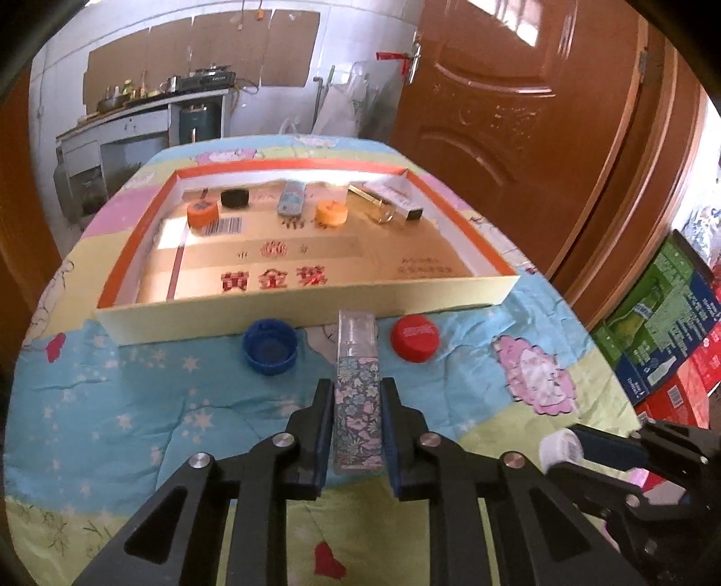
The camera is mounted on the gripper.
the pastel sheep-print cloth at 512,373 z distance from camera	6.7 inches
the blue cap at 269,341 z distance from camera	5.7 inches
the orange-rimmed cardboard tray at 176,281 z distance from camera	6.5 inches
